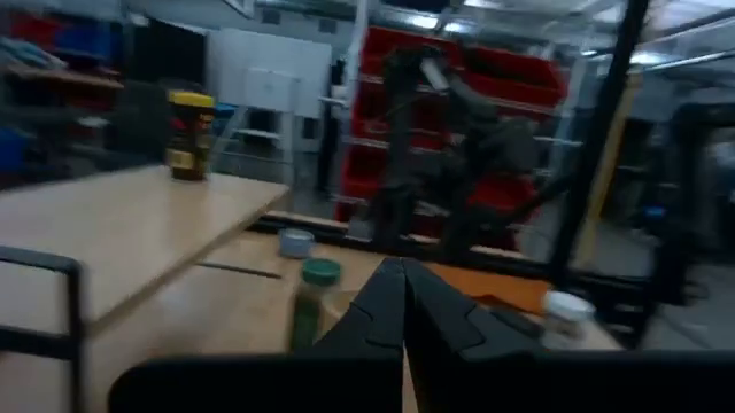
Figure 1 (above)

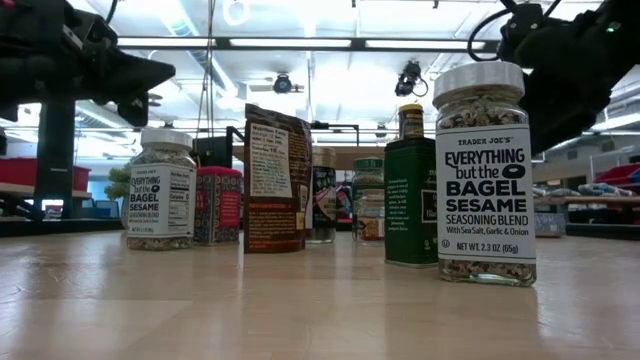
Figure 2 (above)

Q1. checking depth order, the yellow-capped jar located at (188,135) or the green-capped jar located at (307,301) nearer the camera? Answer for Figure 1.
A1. green-capped jar

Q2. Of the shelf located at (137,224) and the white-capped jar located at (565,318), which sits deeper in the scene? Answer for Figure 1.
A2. white-capped jar

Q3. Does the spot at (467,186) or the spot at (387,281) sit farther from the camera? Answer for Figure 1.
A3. spot at (467,186)

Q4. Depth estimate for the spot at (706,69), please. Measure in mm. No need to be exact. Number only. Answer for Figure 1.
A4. 3789

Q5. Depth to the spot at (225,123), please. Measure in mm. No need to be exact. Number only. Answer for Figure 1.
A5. 3913

